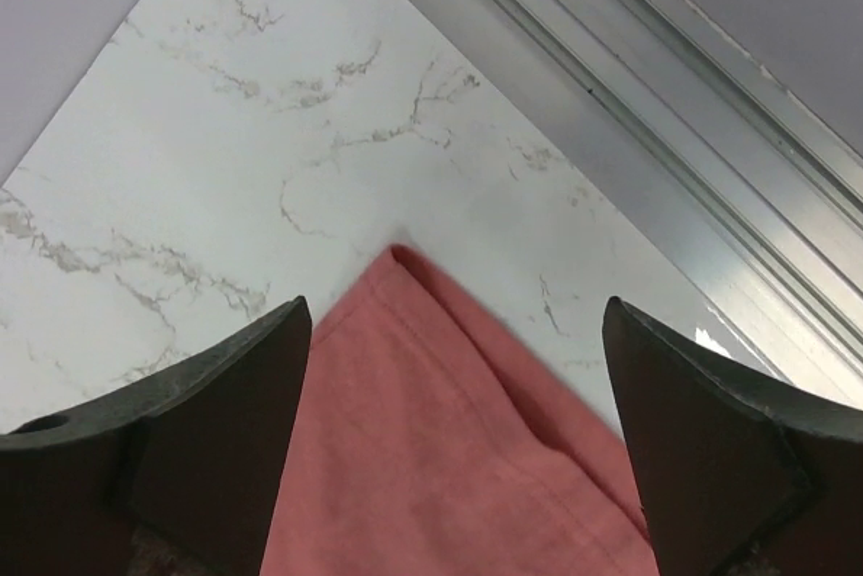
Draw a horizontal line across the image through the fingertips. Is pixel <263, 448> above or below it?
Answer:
Below
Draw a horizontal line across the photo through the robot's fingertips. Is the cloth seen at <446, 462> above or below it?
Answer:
Below
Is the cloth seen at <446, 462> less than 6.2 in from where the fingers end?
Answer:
Yes
